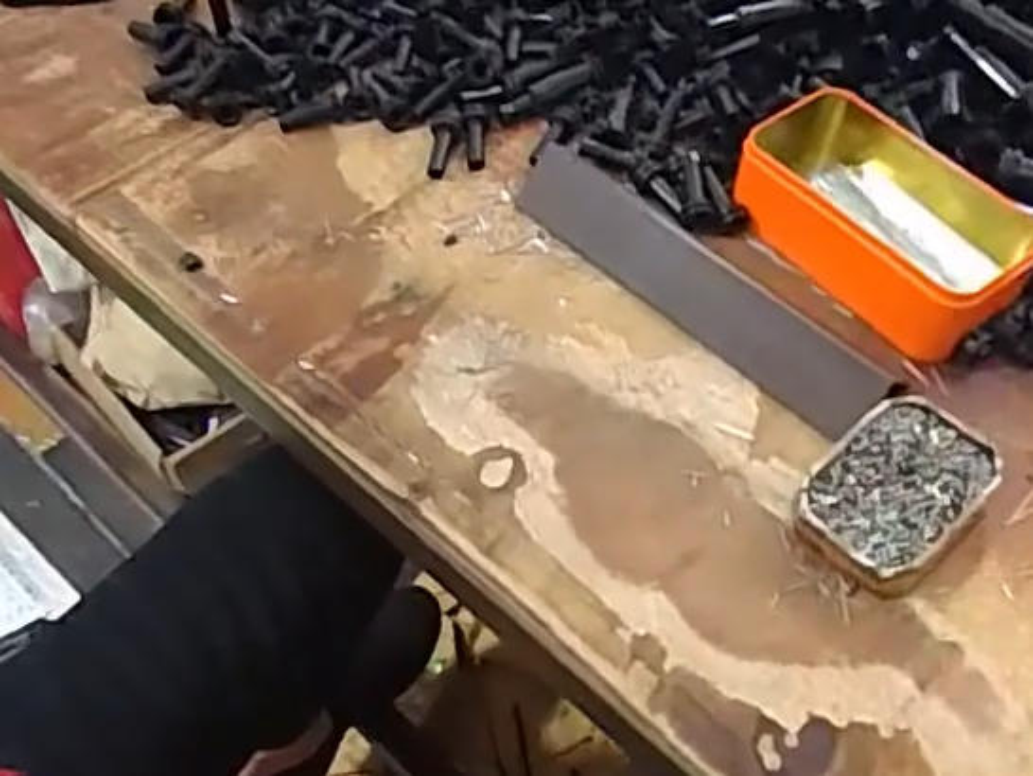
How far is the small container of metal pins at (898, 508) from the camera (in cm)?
47.8
